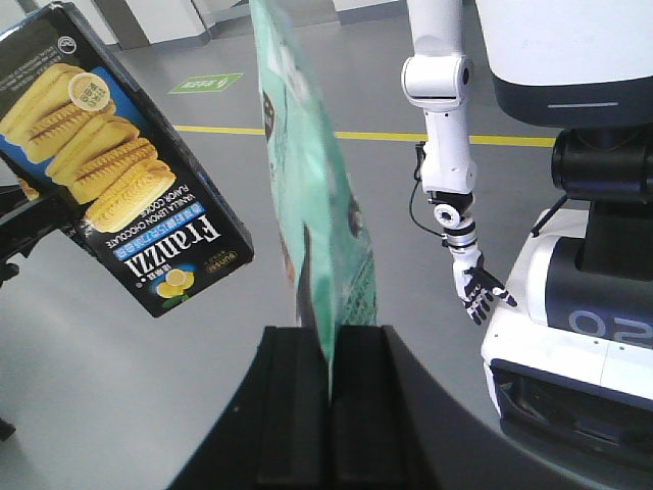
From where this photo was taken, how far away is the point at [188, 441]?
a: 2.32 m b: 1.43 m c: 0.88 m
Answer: b
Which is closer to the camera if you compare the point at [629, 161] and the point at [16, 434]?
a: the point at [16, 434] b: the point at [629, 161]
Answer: b
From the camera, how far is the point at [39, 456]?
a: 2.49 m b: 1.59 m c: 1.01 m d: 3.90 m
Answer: b
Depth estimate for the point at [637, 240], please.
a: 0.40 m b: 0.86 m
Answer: b
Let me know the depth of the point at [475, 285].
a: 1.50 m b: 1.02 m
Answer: b
